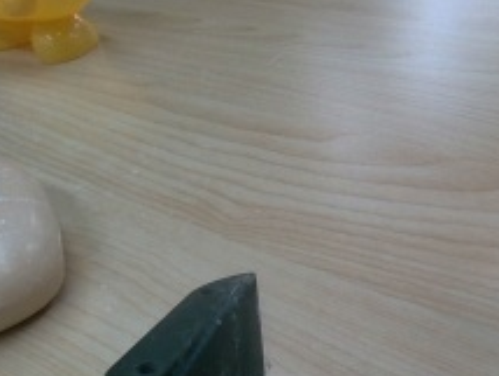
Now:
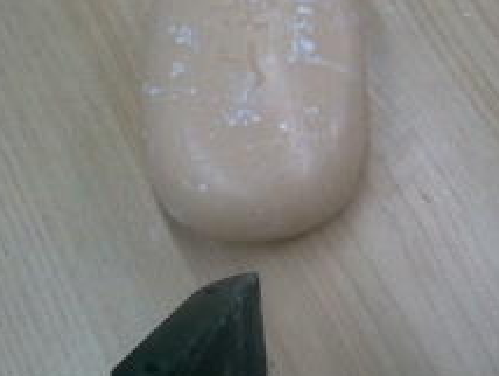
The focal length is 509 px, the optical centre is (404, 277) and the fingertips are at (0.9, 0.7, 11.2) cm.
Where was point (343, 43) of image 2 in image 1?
[23, 188]
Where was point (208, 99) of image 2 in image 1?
out of view
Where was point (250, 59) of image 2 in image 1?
out of view
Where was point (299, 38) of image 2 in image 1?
out of view
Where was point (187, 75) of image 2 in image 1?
out of view
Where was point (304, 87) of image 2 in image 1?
out of view
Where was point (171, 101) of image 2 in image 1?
out of view
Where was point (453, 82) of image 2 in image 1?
[134, 203]
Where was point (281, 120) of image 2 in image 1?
out of view
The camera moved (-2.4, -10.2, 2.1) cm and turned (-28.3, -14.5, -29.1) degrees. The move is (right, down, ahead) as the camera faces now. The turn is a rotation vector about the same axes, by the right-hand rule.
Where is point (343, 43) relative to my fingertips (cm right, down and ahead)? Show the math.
In image 1: (23, 188)
Lens distortion: small
Without the rotation = (23, 188) rotated by (28.3, 14.5, 29.1) degrees = (275, -270)
Disparity in y = -270 − 43 = -313 px
Pixels from centre = -270 − 277 = -547 px
Depth = (focal length × move down − pixels from centre × move ahead) ÷ disparity = (509 × (-10.2) − (-547) × 2.1) ÷ (-313) = (-5191.8 − (-1148.7)) ÷ (-313) = -4043.1 ÷ (-313) = 12.9 cm
Right of the camera = (x − centre x) × depth ÷ focal length = (343 − 404) × 12.9 ÷ 509 = -1.5 cm
Down from the camera = (y − centre y) × depth ÷ focal length = (43 − 277) × 12.9 ÷ 509 = -5.9 cm
Offset = (right, down, depth) − fingertips = (-1.5, -5.9, 12.9) − (0.9, 0.7, 11.2) = (-2.4, -6.6, 1.7) cm
Between the fingers? no
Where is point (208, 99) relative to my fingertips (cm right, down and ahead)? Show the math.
In image 1: out of view, so can't triangulate
Estimated depth ≈ 11.8 cm
Right of the camera = (x − centre x) × depth ÷ focal length = (208 − 404) × 11.8 ÷ 509 = -4.5 cm
Down from the camera = (y − centre y) × depth ÷ focal length = (99 − 277) × 11.8 ÷ 509 = -4.1 cm
Offset = (right, down, depth) − fingertips = (-4.5, -4.1, 11.8) − (0.9, 0.7, 11.2) = (-5.4, -4.8, 0.6) cm
Between the fingers? no
